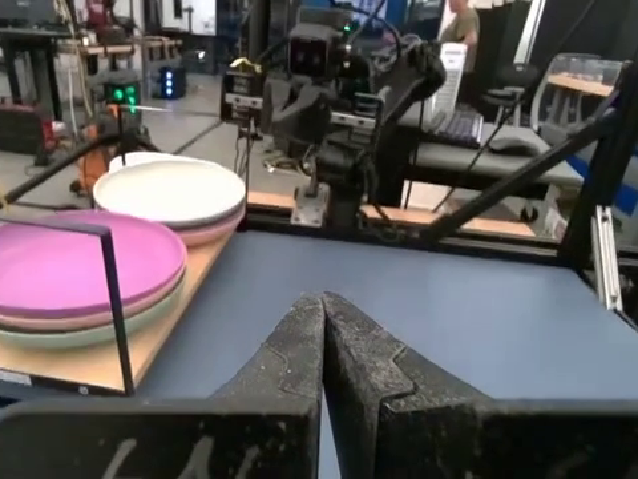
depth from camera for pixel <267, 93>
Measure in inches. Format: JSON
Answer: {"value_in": 17.8}
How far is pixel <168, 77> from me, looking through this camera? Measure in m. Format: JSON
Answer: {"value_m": 4.195}
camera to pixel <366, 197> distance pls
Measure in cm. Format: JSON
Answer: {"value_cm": 68.4}
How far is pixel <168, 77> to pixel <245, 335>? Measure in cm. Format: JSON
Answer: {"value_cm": 436.1}
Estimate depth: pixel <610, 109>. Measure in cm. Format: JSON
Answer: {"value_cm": 61.2}
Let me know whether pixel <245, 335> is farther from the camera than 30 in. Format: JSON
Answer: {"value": false}
